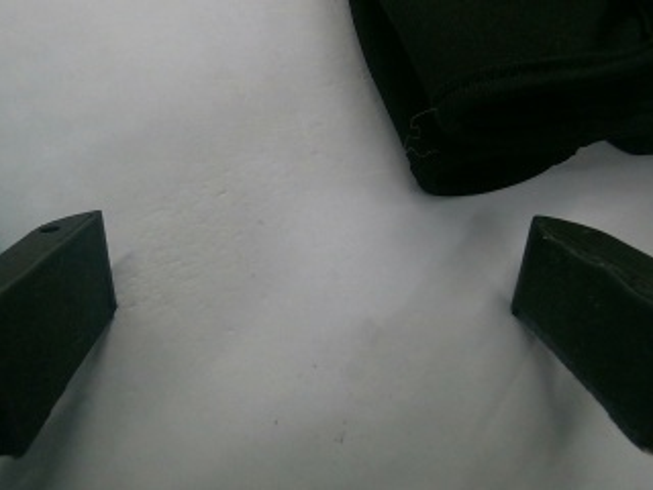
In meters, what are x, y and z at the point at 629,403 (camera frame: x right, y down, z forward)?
(0.043, 0.022, 0.067)

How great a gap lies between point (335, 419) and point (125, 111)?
0.309 feet

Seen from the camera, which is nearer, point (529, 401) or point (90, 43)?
point (529, 401)

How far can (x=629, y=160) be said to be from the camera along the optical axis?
4.99 inches

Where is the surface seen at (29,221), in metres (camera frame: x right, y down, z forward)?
(-0.071, -0.006, 0.099)

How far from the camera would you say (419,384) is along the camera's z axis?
94mm

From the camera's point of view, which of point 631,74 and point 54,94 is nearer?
point 631,74

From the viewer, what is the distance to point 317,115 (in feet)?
0.40

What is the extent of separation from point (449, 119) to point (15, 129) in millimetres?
108

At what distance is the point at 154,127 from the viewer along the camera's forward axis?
0.373 ft

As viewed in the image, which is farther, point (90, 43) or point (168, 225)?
point (90, 43)

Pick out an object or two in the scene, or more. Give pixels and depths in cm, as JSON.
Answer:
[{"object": "black glove", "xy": [527, 82], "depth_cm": 7.7}]

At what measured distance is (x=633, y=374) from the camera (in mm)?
66

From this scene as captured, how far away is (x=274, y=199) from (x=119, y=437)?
0.06m

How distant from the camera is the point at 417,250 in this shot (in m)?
0.11

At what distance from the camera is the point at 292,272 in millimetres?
102

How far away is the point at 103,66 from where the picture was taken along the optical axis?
120 mm

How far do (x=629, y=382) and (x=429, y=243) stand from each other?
50 mm
